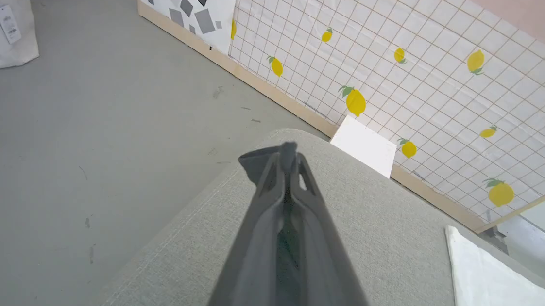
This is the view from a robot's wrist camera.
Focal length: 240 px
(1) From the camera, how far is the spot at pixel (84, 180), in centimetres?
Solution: About 64.2 cm from the camera.
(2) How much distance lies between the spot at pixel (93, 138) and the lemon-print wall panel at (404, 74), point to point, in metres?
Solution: Straight line: 0.996 m.
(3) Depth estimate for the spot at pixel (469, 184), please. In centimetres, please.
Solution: Maybe 82.5 cm.
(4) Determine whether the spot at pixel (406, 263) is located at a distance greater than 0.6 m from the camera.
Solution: no
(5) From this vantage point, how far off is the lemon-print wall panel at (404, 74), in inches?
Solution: Maybe 29.1 in.
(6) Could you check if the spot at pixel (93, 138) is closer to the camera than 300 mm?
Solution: no
